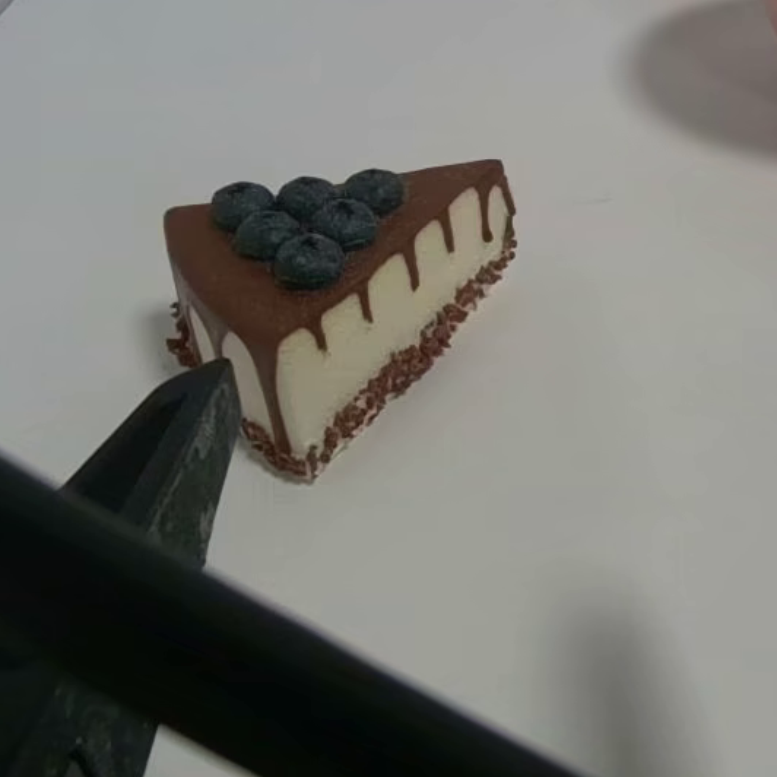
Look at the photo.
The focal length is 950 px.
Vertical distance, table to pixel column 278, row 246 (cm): 4.8
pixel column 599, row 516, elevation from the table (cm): 0.0
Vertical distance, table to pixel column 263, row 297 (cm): 4.3
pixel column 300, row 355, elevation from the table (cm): 3.6
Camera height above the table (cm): 17.5
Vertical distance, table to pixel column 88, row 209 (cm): 0.0
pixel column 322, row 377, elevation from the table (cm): 2.6
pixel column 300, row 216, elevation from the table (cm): 4.7
